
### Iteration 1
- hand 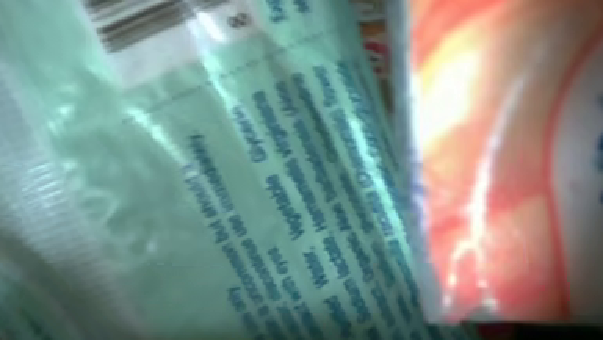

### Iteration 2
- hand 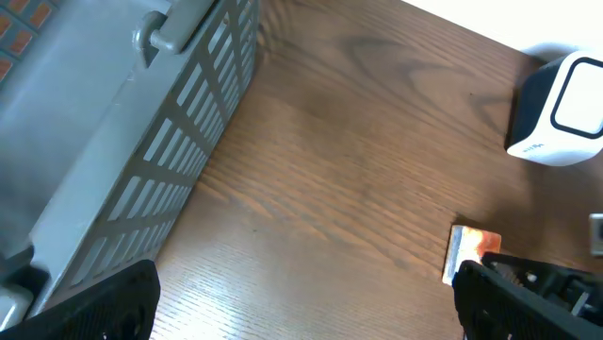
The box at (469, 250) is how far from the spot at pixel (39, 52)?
My estimate is 572 mm.
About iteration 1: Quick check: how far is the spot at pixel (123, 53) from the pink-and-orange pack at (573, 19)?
roughly 50 mm
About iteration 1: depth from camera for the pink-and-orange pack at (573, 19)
Its depth is about 54 mm.
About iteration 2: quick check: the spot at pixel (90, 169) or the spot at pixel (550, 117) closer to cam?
Should be the spot at pixel (90, 169).
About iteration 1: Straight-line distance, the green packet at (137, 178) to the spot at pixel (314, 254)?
Approximately 21 mm.
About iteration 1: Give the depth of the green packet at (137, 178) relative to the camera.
Around 57 mm.
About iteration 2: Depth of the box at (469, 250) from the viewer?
373 mm, roughly.
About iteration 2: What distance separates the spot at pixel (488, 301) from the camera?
That's 75 mm.
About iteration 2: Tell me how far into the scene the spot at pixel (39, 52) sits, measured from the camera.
About 363 mm.
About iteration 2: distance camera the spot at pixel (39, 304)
Maybe 138 mm.
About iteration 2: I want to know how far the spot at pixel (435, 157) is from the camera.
406 mm or so.
